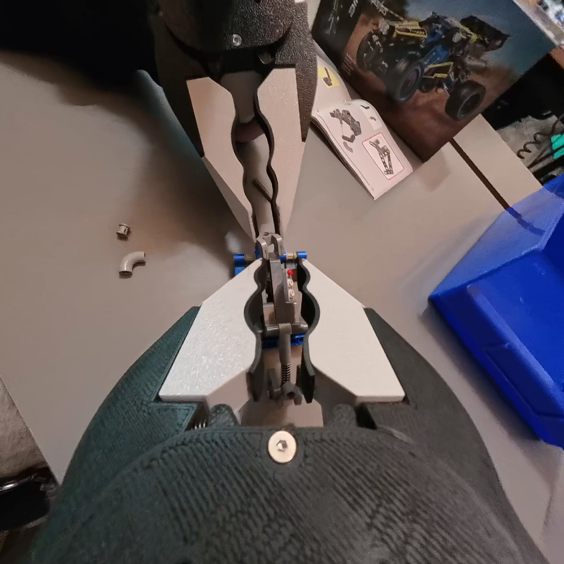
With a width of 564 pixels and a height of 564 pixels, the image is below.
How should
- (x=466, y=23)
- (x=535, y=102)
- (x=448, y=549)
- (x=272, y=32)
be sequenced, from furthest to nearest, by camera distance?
(x=535, y=102)
(x=466, y=23)
(x=272, y=32)
(x=448, y=549)

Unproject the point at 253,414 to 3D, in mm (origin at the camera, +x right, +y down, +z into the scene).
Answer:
(-20, 93, 166)

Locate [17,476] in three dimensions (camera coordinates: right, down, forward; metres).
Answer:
(-0.238, 0.175, 0.213)

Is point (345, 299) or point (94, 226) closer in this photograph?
point (345, 299)

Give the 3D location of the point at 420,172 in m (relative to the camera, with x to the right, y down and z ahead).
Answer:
(0.196, -0.155, 0.335)

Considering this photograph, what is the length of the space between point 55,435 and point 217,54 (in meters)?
0.231

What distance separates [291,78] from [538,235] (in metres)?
0.219

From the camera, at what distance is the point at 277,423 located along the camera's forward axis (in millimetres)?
169

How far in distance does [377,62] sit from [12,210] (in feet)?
1.363

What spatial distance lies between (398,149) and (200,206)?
286mm

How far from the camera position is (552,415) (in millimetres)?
205

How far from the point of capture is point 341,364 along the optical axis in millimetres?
72

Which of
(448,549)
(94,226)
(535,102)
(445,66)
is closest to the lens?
(448,549)

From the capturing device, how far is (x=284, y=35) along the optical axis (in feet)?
0.447

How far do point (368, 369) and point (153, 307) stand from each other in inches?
5.99

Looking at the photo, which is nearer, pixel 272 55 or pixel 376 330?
pixel 376 330

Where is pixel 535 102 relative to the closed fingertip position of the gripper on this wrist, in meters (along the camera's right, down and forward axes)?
(1.341, -0.936, 1.101)

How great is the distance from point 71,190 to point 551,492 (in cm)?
50.0

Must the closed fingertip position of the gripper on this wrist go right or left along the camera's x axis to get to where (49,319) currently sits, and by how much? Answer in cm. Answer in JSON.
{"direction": "left", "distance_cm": 14.3}

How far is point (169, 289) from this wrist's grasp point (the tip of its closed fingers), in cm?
8.8

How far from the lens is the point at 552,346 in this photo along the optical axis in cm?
29.7

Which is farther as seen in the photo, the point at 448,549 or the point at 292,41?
the point at 292,41

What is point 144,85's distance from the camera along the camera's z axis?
227mm

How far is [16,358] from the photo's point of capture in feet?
0.443

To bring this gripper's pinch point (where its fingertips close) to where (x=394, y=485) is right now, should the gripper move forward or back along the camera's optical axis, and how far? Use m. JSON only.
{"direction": "back", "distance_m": 0.108}

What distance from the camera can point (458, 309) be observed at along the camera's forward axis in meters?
0.223

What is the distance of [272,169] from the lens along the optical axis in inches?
6.07
